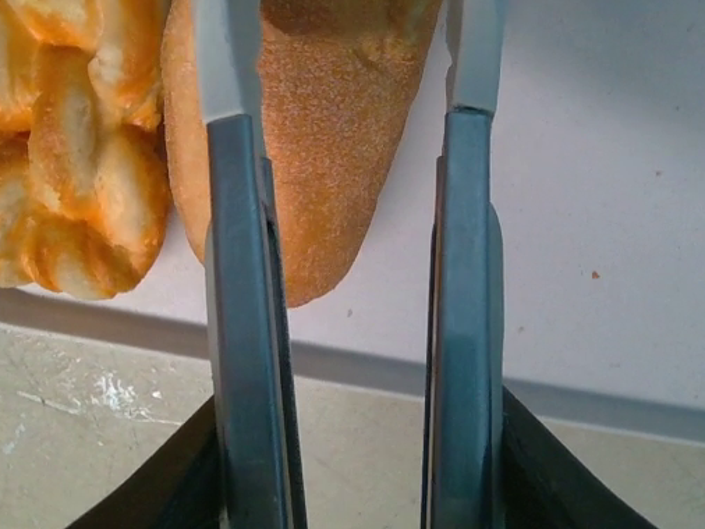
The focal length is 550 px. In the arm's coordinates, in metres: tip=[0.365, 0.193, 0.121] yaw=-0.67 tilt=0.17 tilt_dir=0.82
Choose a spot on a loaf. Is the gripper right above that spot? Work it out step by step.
Loaf: pixel (340, 98)
Where the gripper would land: (358, 260)
Error right in the picture ≈ -0.004 m
Error up in the picture ≈ 0.048 m
Picture right, in the arm's axes = (cos(yaw), sin(yaw)) = (cos(-0.67), sin(-0.67)) = (0.784, -0.621)
Picture up, in the arm's axes = (-sin(yaw), cos(yaw)) = (0.621, 0.784)
Move = error right · picture right + error up · picture up = -0.004 · (0.784, -0.621) + 0.048 · (0.621, 0.784) = (0.027, 0.040) m
Goal = tip + move = (0.365, 0.193) + (0.027, 0.040) = (0.392, 0.233) m
Distance to move = √(0.027² + 0.040²) = 0.048 m
Lined up (within 0.02 m)? 0.048 ≥ 0.02, so no
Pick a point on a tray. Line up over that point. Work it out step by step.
Tray: pixel (631, 167)
Where the gripper would land: (358, 260)
Error right in the picture ≈ 0.097 m
Error up in the picture ≈ 0.017 m
Picture right, in the arm's axes = (cos(yaw), sin(yaw)) = (cos(-0.67), sin(-0.67)) = (0.784, -0.621)
Picture up, in the arm's axes = (-sin(yaw), cos(yaw)) = (0.621, 0.784)
Move = error right · picture right + error up · picture up = 0.097 · (0.784, -0.621) + 0.017 · (0.621, 0.784) = (0.087, -0.047) m
Goal = tip + move = (0.365, 0.193) + (0.087, -0.047) = (0.452, 0.146) m
Distance to move = √(0.087² + (-0.047)²) = 0.099 m
Already lined up (within 0.02 m)? 0.099 ≥ 0.02, so no
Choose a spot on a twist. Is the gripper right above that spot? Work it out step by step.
Twist: pixel (62, 125)
Where the gripper would land: (358, 260)
Error right in the picture ≈ -0.088 m
Error up in the picture ≈ 0.039 m
Picture right, in the arm's axes = (cos(yaw), sin(yaw)) = (cos(-0.67), sin(-0.67)) = (0.784, -0.621)
Picture up, in the arm's axes = (-sin(yaw), cos(yaw)) = (0.621, 0.784)
Move = error right · picture right + error up · picture up = -0.088 · (0.784, -0.621) + 0.039 · (0.621, 0.784) = (-0.045, 0.085) m
Goal = tip + move = (0.365, 0.193) + (-0.045, 0.085) = (0.320, 0.278) m
Distance to move = √((-0.045)² + 0.085²) = 0.096 m
Lined up (within 0.02 m)? 0.096 ≥ 0.02, so no
